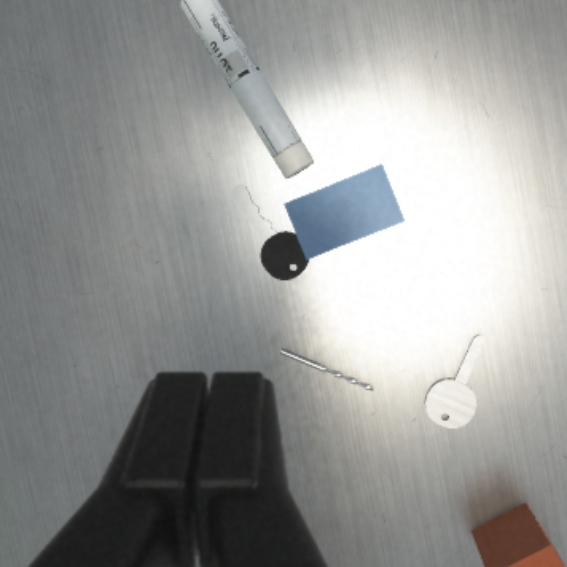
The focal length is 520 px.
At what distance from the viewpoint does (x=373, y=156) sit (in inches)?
10.21

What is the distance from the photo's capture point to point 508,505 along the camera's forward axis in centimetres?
28.7

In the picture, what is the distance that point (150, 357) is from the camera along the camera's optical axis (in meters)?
0.294

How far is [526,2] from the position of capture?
237 mm

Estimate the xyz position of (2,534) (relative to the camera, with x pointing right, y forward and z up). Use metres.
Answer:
(-0.164, 0.325, -0.144)

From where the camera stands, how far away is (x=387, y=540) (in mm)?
298

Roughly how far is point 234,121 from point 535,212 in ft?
0.523

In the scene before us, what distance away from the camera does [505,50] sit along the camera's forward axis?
242 millimetres

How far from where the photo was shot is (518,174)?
25.3cm

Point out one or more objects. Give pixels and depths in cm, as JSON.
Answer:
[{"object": "marker", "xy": [239, 70], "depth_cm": 24.2}, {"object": "key", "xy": [274, 244], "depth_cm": 27.1}, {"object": "block", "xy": [344, 212], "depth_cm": 22.7}]

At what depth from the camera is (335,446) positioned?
0.292 metres

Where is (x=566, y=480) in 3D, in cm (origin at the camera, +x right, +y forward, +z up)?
(14.6, 28.1, -10.0)
